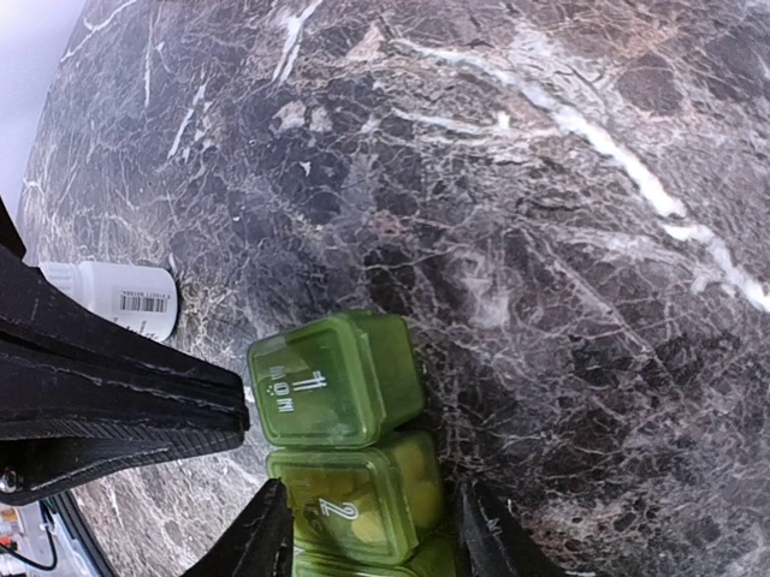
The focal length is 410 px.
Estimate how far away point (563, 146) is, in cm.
8.6
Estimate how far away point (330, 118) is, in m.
0.12
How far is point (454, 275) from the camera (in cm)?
10.0
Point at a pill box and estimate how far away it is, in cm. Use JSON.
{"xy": [335, 384], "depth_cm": 8.5}
